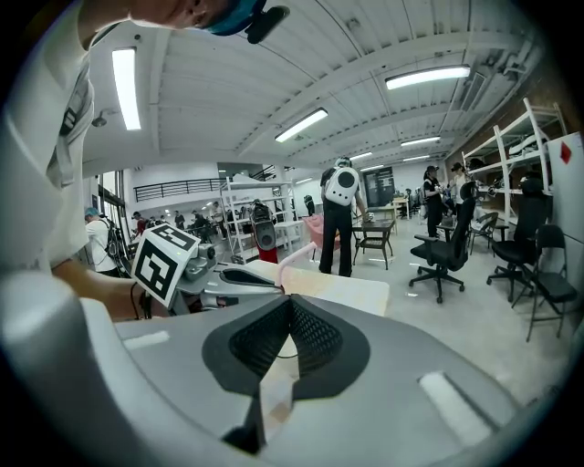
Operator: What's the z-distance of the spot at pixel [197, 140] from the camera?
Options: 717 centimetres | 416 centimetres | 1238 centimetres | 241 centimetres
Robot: 241 centimetres
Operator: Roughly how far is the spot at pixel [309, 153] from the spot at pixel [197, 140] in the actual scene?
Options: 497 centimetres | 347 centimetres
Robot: 347 centimetres
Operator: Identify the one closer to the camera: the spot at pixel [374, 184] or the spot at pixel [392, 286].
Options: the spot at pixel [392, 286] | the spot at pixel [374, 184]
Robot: the spot at pixel [392, 286]
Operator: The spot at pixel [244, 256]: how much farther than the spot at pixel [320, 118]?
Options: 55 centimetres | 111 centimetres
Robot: 111 centimetres
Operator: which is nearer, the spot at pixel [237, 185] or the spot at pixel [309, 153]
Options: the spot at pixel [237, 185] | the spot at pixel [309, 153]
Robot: the spot at pixel [237, 185]
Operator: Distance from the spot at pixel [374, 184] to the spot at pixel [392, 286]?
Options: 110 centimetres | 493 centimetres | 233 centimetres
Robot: 493 centimetres
